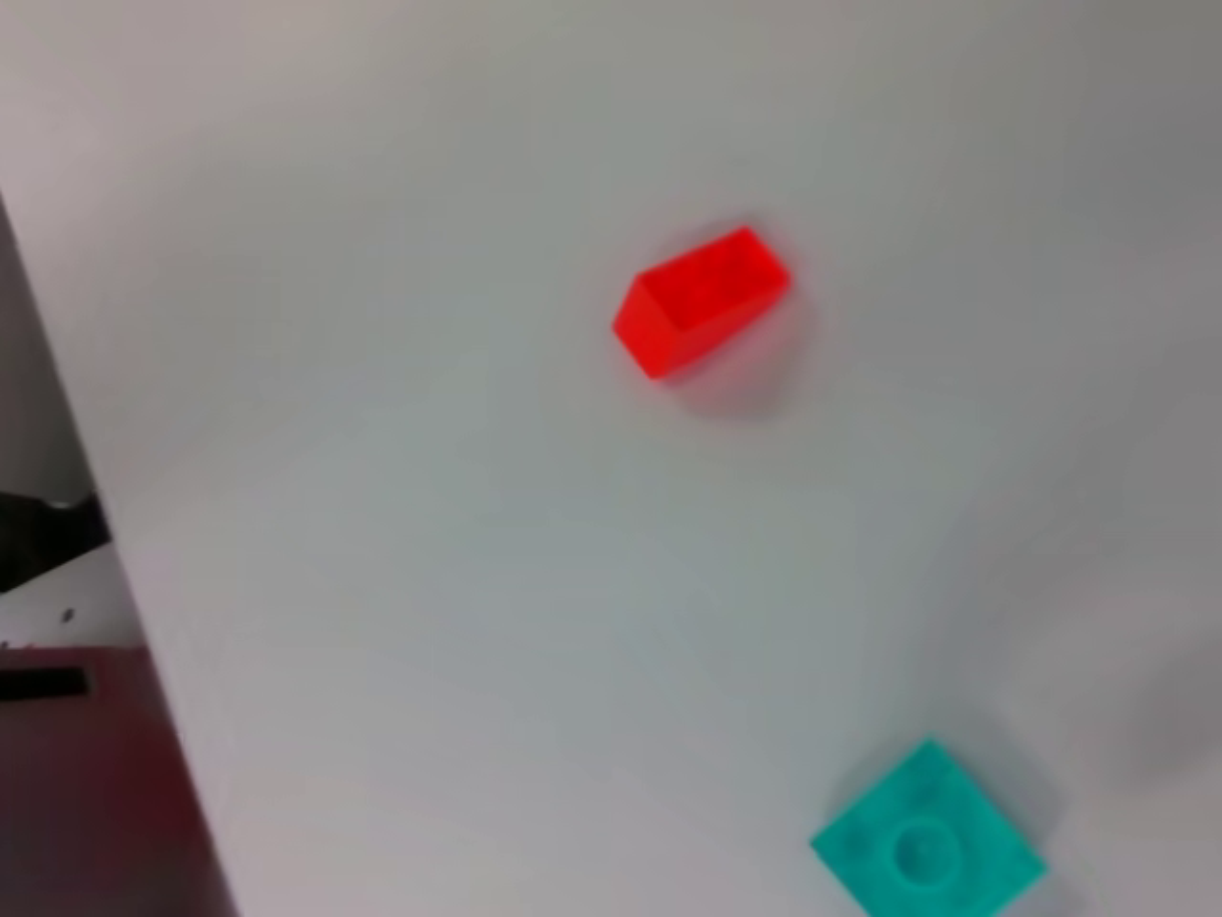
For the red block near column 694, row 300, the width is 2.1 centimeters.
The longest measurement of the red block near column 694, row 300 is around 3.7 centimeters.
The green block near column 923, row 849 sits 22.1 centimeters from the camera.
